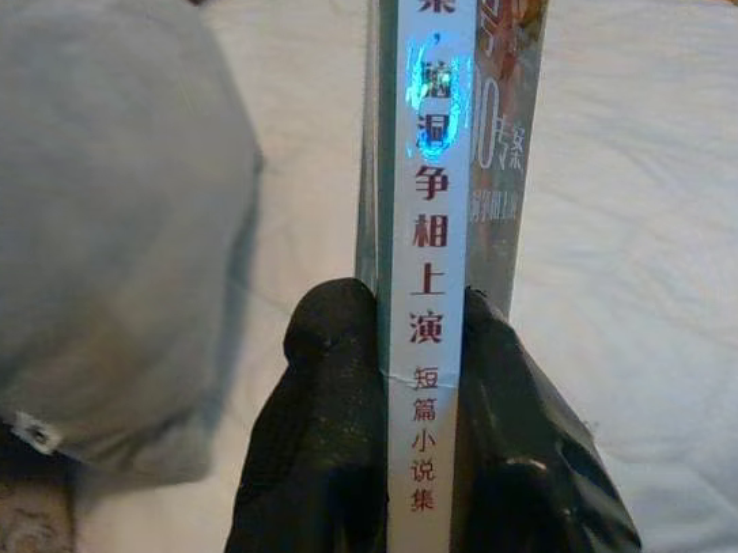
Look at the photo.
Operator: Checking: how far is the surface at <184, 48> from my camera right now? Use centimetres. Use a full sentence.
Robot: The surface at <184, 48> has a depth from the camera of 44.2cm.
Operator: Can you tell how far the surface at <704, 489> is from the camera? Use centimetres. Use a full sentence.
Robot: From the lens, the surface at <704, 489> is about 34.9cm away.
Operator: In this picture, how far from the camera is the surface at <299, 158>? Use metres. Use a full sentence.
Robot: In this image, the depth of the surface at <299, 158> is roughly 0.623m.
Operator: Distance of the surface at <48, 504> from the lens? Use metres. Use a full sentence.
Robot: Measured from the camera, the surface at <48, 504> is 0.324m away.
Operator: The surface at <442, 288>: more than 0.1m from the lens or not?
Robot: no
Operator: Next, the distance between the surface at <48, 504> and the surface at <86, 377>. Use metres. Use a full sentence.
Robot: The surface at <48, 504> and the surface at <86, 377> are 0.105m apart.
